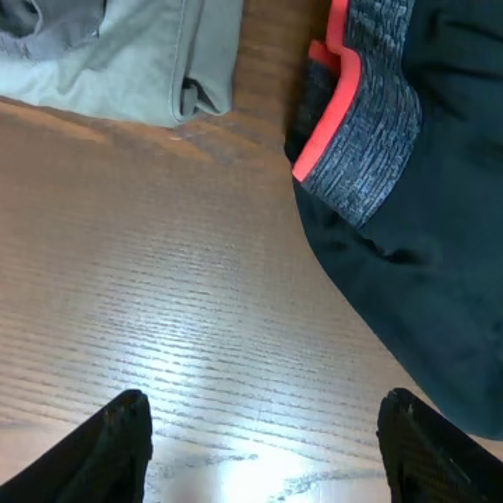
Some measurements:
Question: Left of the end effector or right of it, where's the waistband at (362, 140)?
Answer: Right.

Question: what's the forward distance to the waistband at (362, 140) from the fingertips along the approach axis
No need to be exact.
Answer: Around 0.16 m.

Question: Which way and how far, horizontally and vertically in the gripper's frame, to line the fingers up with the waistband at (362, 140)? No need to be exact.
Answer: Right: 0.05 m; up: 0.02 m.

